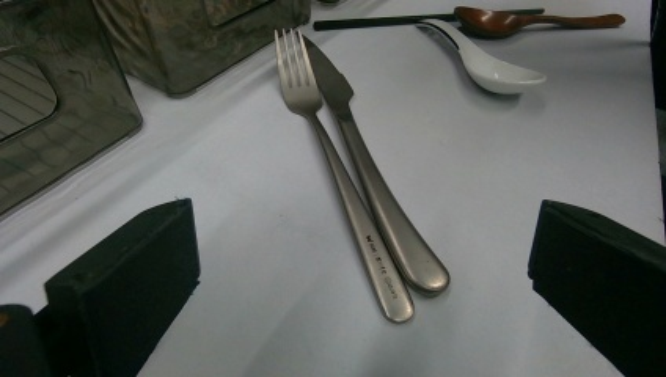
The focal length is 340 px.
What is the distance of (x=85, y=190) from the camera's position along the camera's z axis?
164 mm

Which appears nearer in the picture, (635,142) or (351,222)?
(351,222)

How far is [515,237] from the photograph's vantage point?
0.164m

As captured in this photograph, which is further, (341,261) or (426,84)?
(426,84)

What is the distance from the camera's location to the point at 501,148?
20.5cm

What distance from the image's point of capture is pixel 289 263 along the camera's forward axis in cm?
14.7

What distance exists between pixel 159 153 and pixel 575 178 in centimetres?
23.2

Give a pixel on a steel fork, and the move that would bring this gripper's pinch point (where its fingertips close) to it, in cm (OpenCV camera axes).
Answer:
(314, 118), offset (-2.1, -5.0, 9.3)

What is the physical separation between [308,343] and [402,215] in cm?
7.2

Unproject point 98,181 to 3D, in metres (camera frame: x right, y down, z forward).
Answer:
(-0.117, -0.004, 0.168)

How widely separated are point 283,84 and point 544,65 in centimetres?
21.1

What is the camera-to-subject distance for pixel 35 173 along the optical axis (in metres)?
0.154

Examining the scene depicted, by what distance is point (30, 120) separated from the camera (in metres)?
0.143

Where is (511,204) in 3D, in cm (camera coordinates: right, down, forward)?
(9.3, 0.8, 17.7)

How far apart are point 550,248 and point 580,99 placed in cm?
22.4

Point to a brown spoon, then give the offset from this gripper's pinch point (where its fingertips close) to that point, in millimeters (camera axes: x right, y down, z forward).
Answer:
(503, 18), offset (136, -153, 176)

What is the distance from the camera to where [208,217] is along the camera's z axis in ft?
0.522

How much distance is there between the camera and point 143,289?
0.066 meters

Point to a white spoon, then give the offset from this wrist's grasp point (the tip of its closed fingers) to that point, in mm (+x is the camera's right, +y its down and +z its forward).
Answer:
[487,66], offset (101, -95, 129)

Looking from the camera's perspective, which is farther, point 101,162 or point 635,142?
point 635,142
